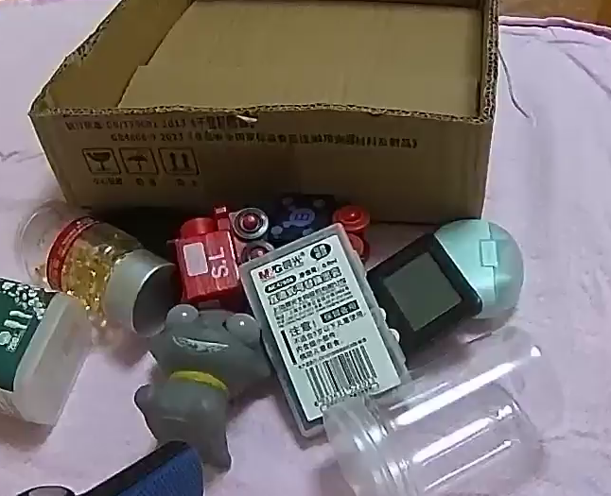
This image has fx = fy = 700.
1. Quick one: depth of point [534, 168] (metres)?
Its depth is about 0.410 m.
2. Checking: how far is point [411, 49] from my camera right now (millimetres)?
About 486 mm.
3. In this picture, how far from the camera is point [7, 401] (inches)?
12.0 in or so.
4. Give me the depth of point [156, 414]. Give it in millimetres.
Its depth is about 285 mm.
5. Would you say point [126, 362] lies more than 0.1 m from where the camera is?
Yes
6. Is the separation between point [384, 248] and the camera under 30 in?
Yes
